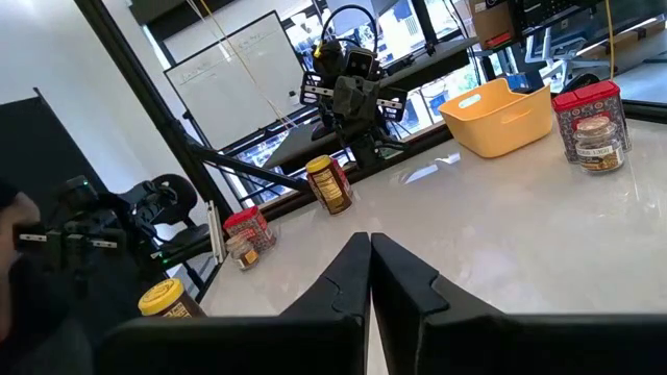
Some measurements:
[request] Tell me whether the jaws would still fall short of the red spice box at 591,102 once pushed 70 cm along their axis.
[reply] No
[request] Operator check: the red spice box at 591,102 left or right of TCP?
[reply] Right
